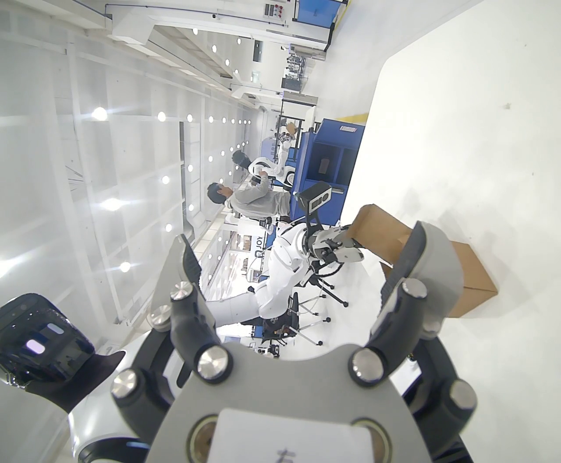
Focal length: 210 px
[request] Is pixel (x=193, y=16) more in the foreground than pixel (x=159, y=86)?
[reply] Yep
[request] closer one? pixel (x=445, y=379) / pixel (x=265, y=187)
[reply] pixel (x=445, y=379)
[request] Is pixel (x=68, y=212) less than 1m out from the lens?
[reply] Nope
[request] what is distance of pixel (x=427, y=22) to the camera
Report lengths in m. A rough figure will do. Leave out the unit.
[reply] 1.6
[request] Give the depth of pixel (x=140, y=114) relative to the camera. Report lengths in m. A rough figure will do. Leave out the unit.
[reply] 4.3
